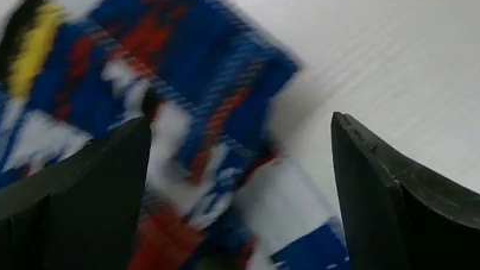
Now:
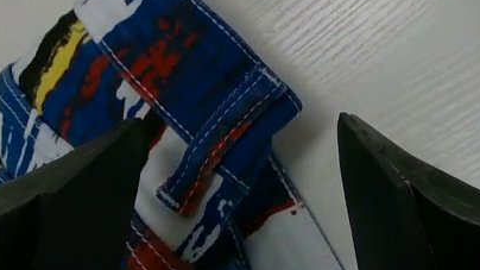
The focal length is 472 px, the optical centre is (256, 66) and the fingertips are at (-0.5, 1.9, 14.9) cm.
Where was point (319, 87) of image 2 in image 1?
[283, 36]
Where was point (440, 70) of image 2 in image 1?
[387, 12]
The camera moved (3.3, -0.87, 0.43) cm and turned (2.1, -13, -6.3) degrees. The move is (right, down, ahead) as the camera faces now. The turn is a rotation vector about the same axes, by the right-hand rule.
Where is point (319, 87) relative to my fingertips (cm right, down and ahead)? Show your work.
Same point in image 1: (283, 36)
Lens distortion: small
With the camera's turn undone = (283, 36) rotated by (-2.1, 13, 6.3) degrees = (396, 62)
Disparity in x = 396 - 319 = 77 px
Pixels from centre = 396 - 256 = 140 px
Depth = (focal length × move right - pixels from centre × move ahead) / disparity = (472 × 3.3 - 140 × 0.43) / 77 = (1557.6 - 60.2) / 77 = 1497.4 / 77 = 19.4 cm
Right of the camera = (x - centre x) × depth / focal length = (319 - 256) × 19.4 / 472 = 2.6 cm
Down from the camera = (y - centre y) × depth / focal length = (87 - 66) × 19.4 / 472 = 0.9 cm
Offset = (right, down, depth) - fingertips = (2.6, 0.9, 19.4) - (-0.5, 1.9, 14.9) = (3.1, -1.0, 4.5) cm
Between the fingers? no
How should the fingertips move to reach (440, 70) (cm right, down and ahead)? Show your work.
Same point in image 1: (387, 12)
Lens distortion: small
With the camera's turn undone = (387, 12) rotated by (-2.1, 13, 6.3) degrees = (516, 47)
Disparity in x = 516 - 440 = 76 px
Pixels from centre = 516 - 256 = 260 px
Depth = (focal length × move right - pixels from centre × move ahead) / disparity = (472 × 3.3 - 260 × 0.43) / 76 = (1557.6 - 111.8) / 76 = 1445.8 / 76 = 19.0 cm
Right of the camera = (x - centre x) × depth / focal length = (440 - 256) × 19.0 / 472 = 7.4 cm
Down from the camera = (y - centre y) × depth / focal length = (70 - 66) × 19.0 / 472 = 0.2 cm
Offset = (right, down, depth) - fingertips = (7.4, 0.2, 19.0) - (-0.5, 1.9, 14.9) = (7.9, -1.7, 4.1) cm
Between the fingers? no
